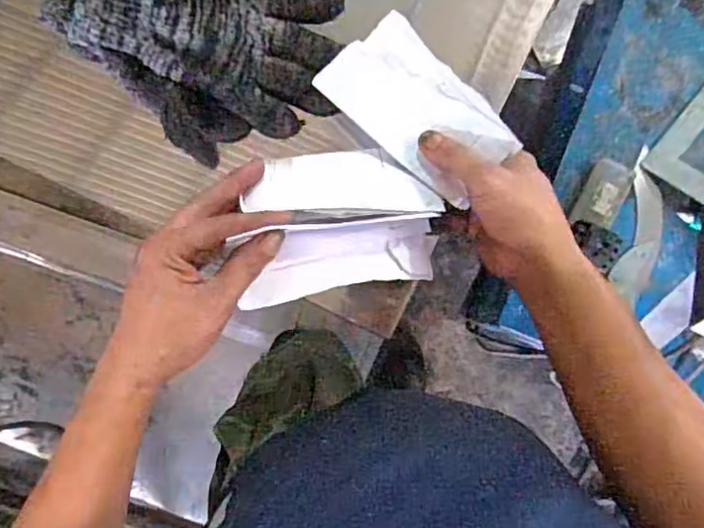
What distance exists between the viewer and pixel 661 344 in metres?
0.754

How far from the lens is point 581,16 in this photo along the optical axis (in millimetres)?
1299

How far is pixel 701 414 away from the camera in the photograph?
0.366m

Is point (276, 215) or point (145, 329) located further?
point (276, 215)

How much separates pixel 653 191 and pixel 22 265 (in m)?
1.298

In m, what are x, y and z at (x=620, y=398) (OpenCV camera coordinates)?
(0.171, 0.086, 0.382)

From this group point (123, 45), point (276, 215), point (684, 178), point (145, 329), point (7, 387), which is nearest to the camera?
point (145, 329)

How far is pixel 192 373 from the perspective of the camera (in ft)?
4.712

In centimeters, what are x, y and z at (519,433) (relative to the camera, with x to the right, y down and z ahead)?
(13.1, 13.2, 47.1)

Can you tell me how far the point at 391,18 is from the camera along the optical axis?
0.478 meters

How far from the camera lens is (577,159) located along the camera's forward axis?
946 mm

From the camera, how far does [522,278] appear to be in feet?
1.405

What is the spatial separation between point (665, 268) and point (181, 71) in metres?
0.782

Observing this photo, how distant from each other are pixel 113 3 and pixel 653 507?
1.673ft

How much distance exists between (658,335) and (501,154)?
44.3 cm

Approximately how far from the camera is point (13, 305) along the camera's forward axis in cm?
141.7

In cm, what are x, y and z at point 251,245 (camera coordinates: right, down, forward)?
(-6.8, -1.3, 42.3)

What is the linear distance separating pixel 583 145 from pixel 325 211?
0.647 meters

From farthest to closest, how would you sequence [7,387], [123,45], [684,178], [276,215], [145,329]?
[7,387], [684,178], [123,45], [276,215], [145,329]

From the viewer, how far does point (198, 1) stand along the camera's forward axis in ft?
1.582

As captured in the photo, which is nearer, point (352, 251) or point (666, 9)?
point (352, 251)

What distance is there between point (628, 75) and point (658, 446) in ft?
2.460
